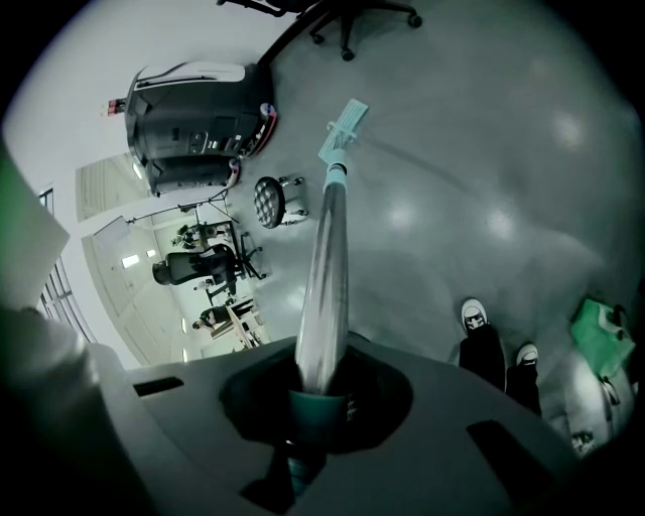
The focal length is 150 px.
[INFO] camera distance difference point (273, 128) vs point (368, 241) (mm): 200
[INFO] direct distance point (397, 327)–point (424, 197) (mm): 699
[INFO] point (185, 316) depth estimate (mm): 5019
